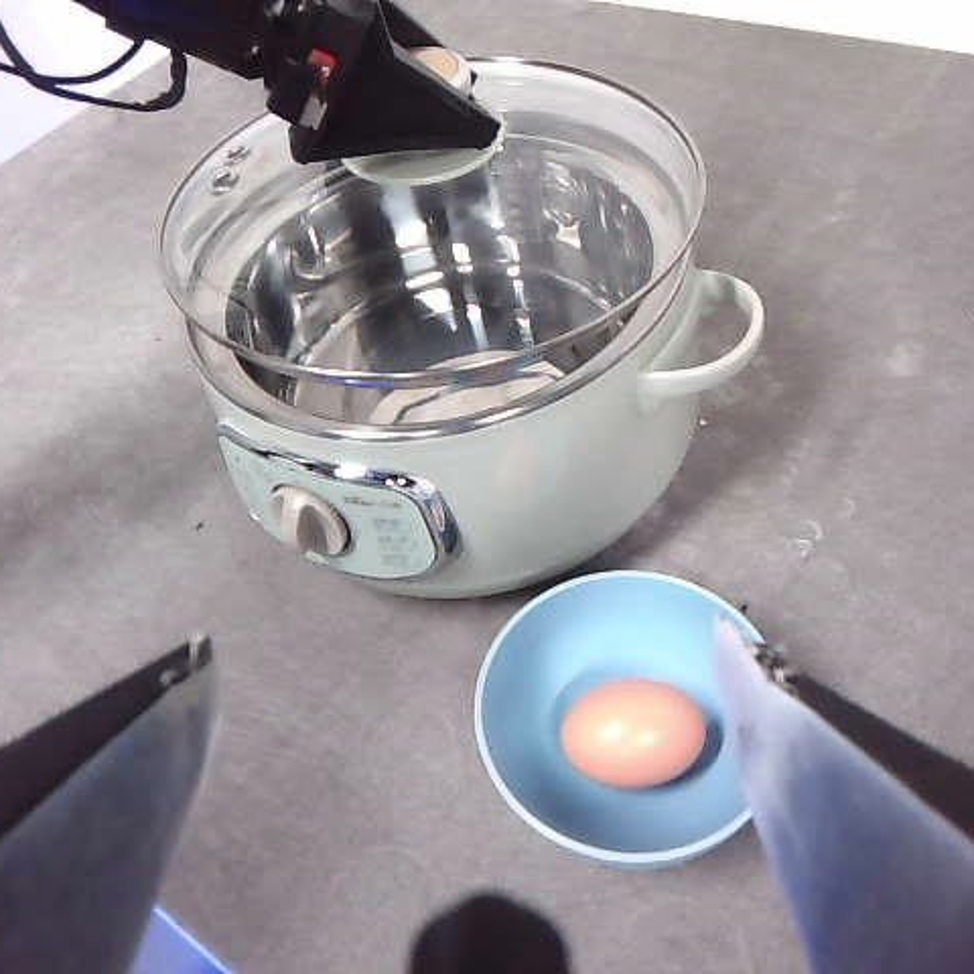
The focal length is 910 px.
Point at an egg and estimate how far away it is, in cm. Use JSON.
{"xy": [636, 733], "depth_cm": 36.6}
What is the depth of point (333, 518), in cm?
38.5
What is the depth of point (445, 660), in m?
0.441
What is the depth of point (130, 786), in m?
0.101
